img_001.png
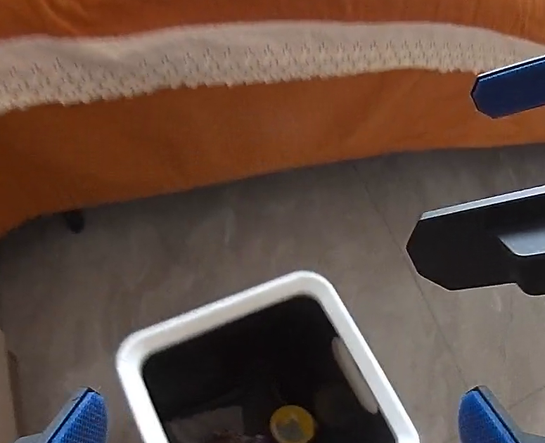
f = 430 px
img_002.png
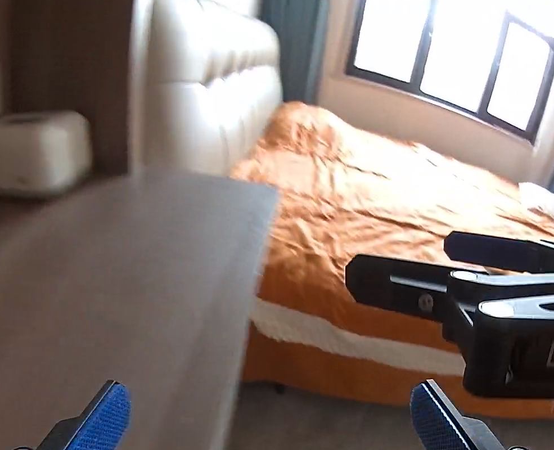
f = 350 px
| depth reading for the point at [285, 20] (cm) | 197.5 |
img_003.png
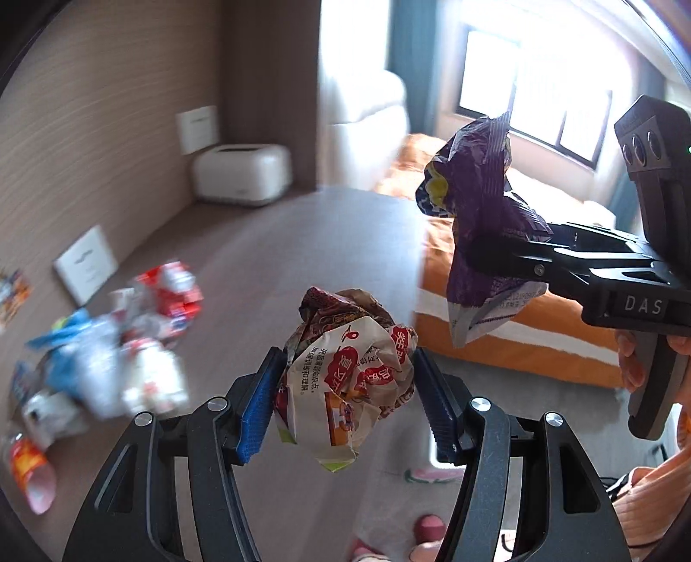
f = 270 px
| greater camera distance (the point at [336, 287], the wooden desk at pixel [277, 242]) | wooden desk at pixel [277, 242] |
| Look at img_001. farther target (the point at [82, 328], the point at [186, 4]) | point at [82, 328] |
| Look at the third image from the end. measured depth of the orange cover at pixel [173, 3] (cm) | 40.5 |
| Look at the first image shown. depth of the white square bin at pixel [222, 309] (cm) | 37.1 |
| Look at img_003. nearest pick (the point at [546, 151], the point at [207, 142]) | point at [207, 142] |
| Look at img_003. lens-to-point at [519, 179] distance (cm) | 161.5 |
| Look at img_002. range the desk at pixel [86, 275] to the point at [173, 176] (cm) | 22.2 |
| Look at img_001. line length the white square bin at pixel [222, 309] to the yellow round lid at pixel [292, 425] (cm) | 23.8 |
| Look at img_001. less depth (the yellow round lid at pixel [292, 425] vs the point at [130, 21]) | point at [130, 21] |
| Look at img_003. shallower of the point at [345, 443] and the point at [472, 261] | point at [345, 443] |
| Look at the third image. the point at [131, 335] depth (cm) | 18.4 |
